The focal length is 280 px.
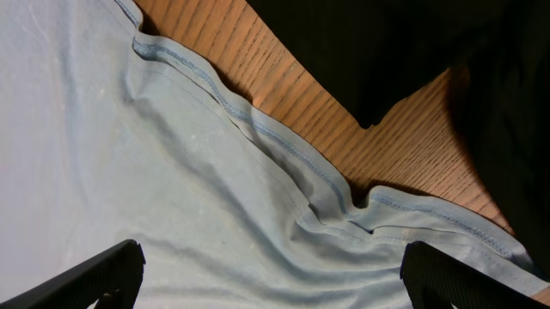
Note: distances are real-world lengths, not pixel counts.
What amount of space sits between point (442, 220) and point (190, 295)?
0.241 metres

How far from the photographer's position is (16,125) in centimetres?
25.9

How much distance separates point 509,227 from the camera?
0.197m

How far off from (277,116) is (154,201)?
140 millimetres

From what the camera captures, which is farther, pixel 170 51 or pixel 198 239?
pixel 198 239

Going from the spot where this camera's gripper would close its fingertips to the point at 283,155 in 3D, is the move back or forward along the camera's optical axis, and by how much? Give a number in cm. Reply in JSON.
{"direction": "forward", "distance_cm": 12.0}

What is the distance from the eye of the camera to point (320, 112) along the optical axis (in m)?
0.199

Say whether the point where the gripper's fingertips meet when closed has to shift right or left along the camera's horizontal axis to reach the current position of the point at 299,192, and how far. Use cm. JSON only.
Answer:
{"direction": "right", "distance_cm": 2.2}

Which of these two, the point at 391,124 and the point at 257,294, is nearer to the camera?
the point at 391,124

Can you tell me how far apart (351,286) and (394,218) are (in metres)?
0.073

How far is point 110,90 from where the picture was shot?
0.226 m

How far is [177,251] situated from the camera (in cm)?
26.6

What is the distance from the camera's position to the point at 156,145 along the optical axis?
0.766 feet

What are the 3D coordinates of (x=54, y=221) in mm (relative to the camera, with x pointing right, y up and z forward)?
(-227, -70, 287)

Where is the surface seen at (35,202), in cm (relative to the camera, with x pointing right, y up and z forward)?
(-24.4, -5.0, 28.4)

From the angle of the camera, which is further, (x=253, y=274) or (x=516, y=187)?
(x=253, y=274)

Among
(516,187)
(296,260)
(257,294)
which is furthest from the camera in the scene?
(257,294)

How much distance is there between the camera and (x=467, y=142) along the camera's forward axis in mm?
178

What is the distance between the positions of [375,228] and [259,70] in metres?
0.150

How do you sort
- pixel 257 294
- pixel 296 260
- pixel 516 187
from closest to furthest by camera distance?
1. pixel 516 187
2. pixel 296 260
3. pixel 257 294

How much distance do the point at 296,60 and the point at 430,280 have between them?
0.154 meters

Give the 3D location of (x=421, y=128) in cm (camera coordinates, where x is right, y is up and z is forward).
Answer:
(10.2, 1.7, 18.9)

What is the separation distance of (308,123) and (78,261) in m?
0.290

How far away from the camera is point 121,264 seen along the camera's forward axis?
0.082 m

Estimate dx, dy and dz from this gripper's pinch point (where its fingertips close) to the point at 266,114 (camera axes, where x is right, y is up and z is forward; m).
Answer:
(-0.004, 0.064, 0.113)

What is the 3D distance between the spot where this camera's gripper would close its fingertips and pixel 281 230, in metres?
0.143

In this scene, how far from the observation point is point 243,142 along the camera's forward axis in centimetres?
21.7
